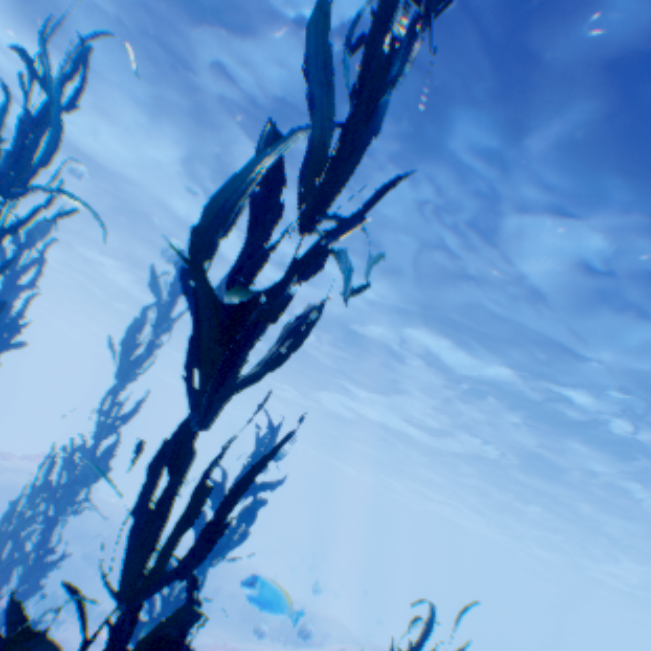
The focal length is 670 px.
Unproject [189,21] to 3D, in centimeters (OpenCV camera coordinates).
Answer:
(-239, -508, 1237)

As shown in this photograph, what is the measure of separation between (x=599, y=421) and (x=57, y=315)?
185ft

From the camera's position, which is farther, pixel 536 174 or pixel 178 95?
pixel 178 95

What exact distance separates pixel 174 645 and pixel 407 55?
2.76m

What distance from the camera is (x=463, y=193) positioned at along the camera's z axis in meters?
13.0

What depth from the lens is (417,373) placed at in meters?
24.7

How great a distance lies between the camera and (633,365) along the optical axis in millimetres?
15849

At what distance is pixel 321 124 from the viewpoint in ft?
9.42

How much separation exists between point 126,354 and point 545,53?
6.71m

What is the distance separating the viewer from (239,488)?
107 inches

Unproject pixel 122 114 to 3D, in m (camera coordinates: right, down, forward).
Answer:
(-4.97, -4.94, 16.98)

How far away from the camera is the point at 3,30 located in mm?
16055

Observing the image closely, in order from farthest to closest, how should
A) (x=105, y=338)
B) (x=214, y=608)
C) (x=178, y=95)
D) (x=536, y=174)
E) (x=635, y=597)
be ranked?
(x=105, y=338), (x=635, y=597), (x=214, y=608), (x=178, y=95), (x=536, y=174)

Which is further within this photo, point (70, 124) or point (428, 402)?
point (428, 402)

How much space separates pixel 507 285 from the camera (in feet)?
50.3

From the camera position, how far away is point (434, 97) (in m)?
11.0

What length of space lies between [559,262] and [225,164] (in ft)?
26.6

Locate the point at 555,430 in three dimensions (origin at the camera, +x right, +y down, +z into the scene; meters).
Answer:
(7.81, 3.74, 22.91)

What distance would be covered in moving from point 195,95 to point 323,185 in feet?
41.1

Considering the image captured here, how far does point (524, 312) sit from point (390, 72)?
13.7m

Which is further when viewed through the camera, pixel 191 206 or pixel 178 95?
pixel 191 206

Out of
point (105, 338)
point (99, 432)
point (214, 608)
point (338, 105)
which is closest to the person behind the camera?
point (99, 432)

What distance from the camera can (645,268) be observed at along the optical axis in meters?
12.3
